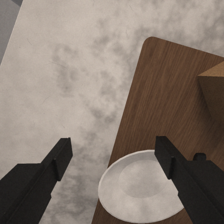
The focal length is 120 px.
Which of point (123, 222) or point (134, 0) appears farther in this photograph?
point (123, 222)

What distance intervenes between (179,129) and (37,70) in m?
0.22

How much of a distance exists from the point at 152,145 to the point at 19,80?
0.694 ft

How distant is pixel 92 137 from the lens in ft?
0.61

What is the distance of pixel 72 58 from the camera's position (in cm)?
14.9

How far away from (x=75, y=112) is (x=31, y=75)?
0.07 metres

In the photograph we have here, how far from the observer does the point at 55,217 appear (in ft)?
0.79

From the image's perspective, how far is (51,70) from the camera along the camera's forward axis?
0.503 feet

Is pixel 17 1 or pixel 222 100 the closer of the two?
pixel 222 100

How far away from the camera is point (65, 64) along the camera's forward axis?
0.15 m

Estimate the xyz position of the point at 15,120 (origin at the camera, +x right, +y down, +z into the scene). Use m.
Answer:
(-0.140, 0.013, 0.174)

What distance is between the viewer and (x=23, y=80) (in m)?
0.16

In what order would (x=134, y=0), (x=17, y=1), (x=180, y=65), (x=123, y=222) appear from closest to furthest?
(x=134, y=0) < (x=180, y=65) < (x=123, y=222) < (x=17, y=1)

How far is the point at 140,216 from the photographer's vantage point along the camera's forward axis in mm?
215

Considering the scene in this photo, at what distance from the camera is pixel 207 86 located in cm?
15.1

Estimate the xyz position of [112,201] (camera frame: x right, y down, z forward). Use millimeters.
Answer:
(1, 155, 206)

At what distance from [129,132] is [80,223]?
0.23 metres
